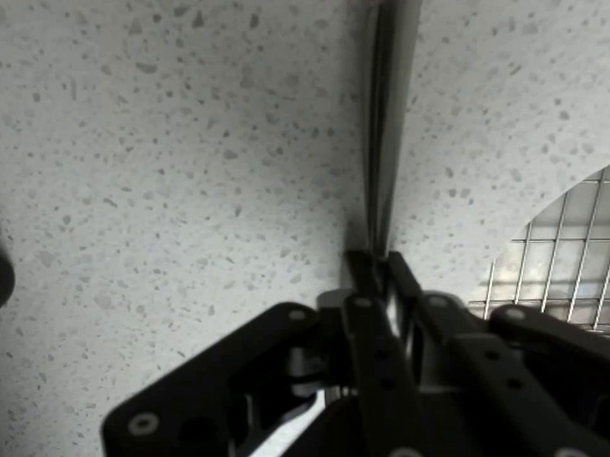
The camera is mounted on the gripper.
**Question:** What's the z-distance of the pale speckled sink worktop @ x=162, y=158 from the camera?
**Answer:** About 0.155 m

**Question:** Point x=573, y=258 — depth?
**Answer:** About 0.431 m

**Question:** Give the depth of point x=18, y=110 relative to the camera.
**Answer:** About 0.147 m

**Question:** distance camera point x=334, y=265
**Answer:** About 0.173 m

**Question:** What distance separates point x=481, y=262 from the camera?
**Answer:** About 0.176 m

